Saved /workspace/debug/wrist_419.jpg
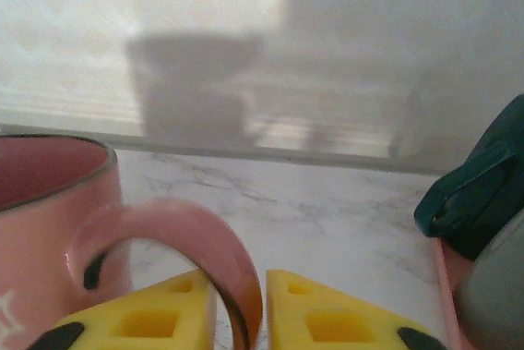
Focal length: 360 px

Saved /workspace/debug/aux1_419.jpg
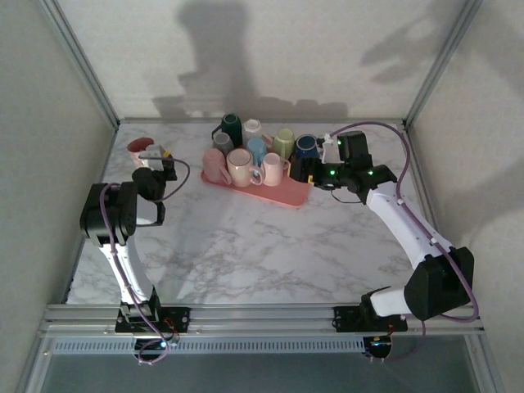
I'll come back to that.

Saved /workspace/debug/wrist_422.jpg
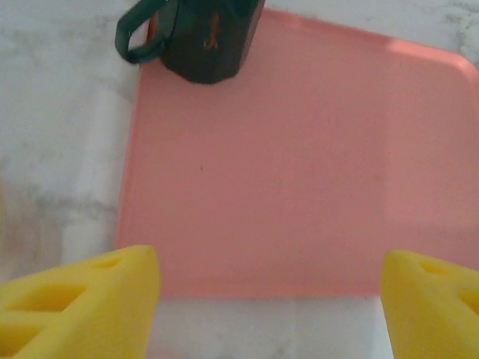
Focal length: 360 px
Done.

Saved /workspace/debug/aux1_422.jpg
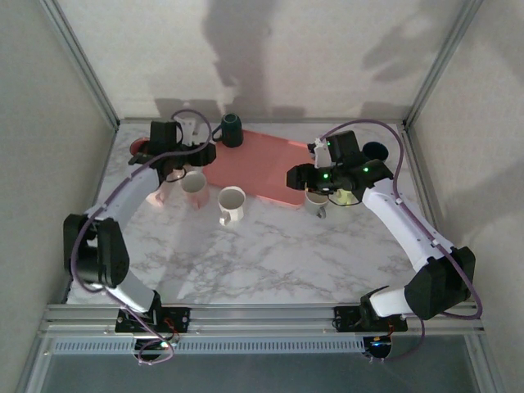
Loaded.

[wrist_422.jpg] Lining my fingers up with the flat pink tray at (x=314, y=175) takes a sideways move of 38 mm right.
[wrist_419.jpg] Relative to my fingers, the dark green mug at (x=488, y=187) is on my right.
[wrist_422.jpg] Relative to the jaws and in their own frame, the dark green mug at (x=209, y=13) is 44 mm left, 38 mm up and 193 mm forward.
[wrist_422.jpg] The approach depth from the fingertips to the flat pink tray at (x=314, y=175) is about 202 mm.
